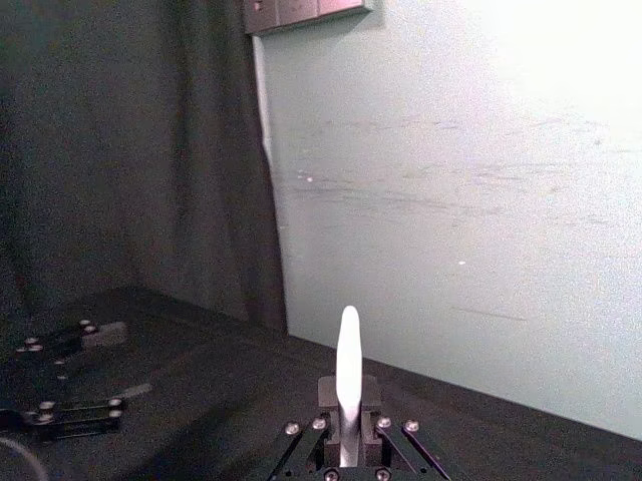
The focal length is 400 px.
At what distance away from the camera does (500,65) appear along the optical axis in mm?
594

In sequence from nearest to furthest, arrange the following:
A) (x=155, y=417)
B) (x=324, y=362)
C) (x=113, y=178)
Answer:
(x=155, y=417), (x=324, y=362), (x=113, y=178)

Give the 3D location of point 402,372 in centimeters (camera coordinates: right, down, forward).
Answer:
(9.7, 15.5, 46.5)

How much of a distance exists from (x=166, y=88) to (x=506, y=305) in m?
0.73

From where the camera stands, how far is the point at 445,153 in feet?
2.21

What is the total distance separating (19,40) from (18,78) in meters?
0.05

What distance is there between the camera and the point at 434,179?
695 mm

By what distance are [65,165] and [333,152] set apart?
1.572ft

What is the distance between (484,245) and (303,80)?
0.47 m

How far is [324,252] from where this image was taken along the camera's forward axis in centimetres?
86.8

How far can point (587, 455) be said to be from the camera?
0.34 m

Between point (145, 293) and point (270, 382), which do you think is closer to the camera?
point (270, 382)

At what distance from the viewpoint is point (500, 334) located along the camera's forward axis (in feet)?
2.30

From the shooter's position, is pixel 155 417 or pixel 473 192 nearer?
pixel 155 417

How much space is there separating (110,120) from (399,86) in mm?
513

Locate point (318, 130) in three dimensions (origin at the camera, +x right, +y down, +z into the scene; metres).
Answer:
(-0.003, -0.223, 0.796)

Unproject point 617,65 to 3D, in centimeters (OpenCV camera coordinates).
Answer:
(39.6, -23.4, 52.2)

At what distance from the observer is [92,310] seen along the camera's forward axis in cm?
69.3

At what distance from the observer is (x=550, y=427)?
37.3 centimetres

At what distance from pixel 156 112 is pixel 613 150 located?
75.2cm

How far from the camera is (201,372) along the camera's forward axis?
0.49 meters

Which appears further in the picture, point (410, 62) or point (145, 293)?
point (145, 293)

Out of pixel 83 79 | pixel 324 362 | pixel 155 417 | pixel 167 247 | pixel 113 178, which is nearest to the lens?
pixel 155 417
